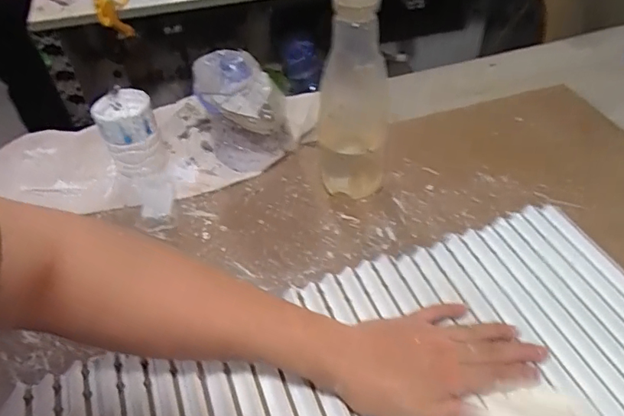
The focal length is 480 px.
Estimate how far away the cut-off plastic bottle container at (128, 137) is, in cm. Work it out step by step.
Endpoints: (114, 89), (141, 174)
Actual span ≈ 11.1 cm
Span in pixels = √((141 - 114)² + (174 - 89)²) = 89 px
Distance = focal length × actual span / span in pixels = 480 × 11.1 / 89 = 59.9 cm
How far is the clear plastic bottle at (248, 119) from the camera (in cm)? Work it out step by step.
Endpoints: (222, 49), (264, 170)
Actual span ≈ 15.6 cm
Span in pixels = √((264 - 222)² + (170 - 49)²) = 128 px
Distance = focal length × actual span / span in pixels = 480 × 15.6 / 128 = 58.5 cm
